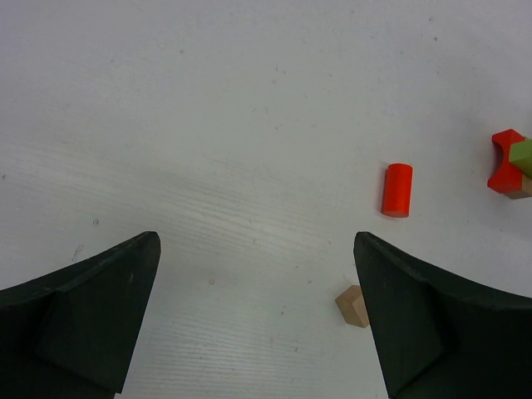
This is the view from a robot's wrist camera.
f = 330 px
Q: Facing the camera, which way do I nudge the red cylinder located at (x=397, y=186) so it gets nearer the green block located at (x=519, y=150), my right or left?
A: Left.
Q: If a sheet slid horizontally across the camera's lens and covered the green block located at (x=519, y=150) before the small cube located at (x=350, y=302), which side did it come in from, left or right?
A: Right.
